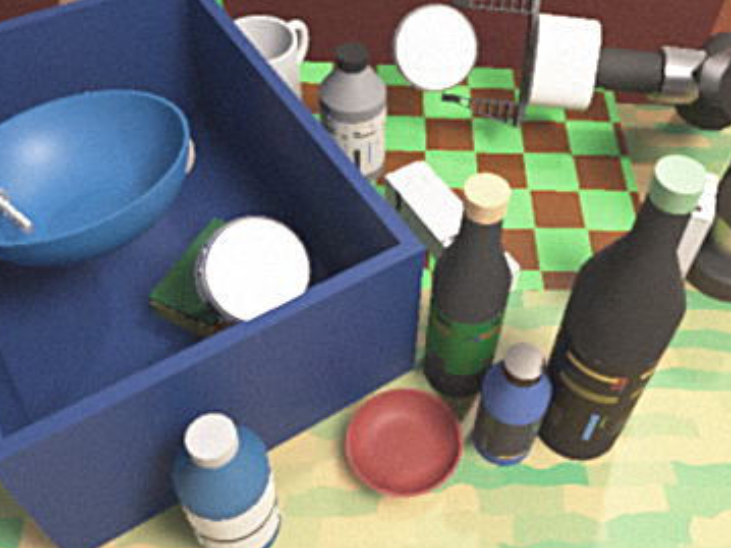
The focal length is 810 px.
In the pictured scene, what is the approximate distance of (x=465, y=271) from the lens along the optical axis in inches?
22.59

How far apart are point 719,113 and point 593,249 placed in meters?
0.20

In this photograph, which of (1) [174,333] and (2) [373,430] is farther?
(1) [174,333]

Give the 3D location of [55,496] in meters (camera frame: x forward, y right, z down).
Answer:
(0.546, -0.196, 0.141)

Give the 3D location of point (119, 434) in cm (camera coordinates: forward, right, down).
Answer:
(53.6, -15.5, 10.1)

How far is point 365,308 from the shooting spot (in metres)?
0.59

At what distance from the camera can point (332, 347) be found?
0.61 meters

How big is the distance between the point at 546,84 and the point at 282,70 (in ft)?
0.89

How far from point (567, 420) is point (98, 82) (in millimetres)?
542

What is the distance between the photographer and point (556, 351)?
1.942 feet

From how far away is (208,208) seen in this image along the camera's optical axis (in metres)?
0.82

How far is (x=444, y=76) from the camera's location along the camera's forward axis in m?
0.80

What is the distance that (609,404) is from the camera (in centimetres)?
58.4

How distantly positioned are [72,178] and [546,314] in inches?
17.06

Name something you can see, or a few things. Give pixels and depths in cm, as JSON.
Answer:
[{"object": "bottle", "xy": [227, 489], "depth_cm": 53.1}]

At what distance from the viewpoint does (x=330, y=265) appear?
757mm
